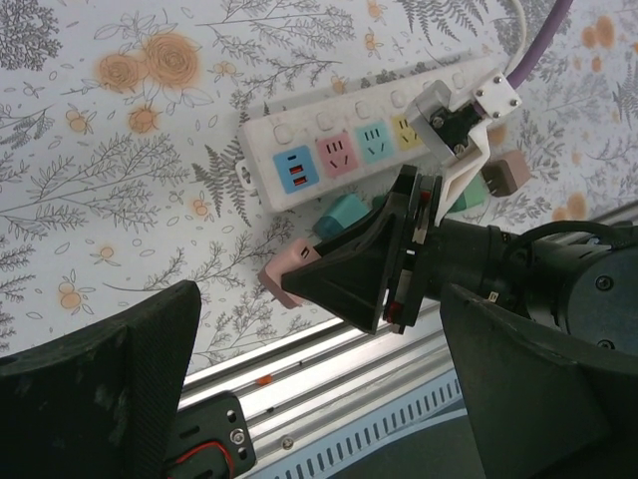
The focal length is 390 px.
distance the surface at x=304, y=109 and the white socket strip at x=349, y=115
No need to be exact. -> 4 cm
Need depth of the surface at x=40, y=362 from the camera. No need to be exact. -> 7 cm
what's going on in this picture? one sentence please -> a black robot gripper is holding a small pink block-like piece over a floral-patterned surface, next to a white power strip with colorful sockets and a few other small colored pieces.
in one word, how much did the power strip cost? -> unknown
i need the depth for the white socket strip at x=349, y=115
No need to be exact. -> 35 cm
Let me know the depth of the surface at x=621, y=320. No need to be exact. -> 17 cm
